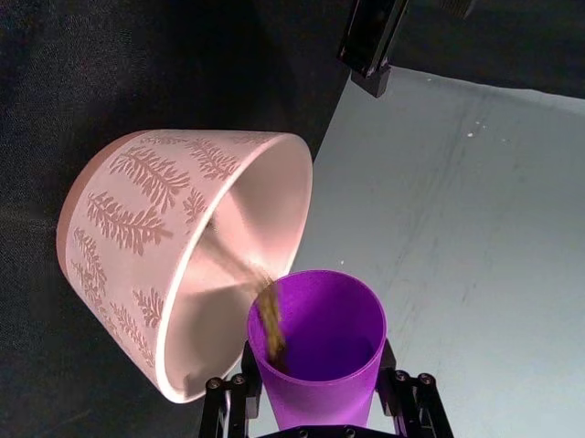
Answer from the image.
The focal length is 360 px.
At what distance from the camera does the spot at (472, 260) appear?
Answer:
~0.666m
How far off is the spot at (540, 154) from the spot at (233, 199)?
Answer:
~0.663m
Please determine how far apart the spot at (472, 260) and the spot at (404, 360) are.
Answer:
~0.227m
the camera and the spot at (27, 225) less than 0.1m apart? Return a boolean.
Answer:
False
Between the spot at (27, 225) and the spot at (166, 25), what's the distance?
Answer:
~0.109m
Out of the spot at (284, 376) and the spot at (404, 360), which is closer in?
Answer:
The spot at (284, 376)
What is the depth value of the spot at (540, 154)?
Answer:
~0.658m
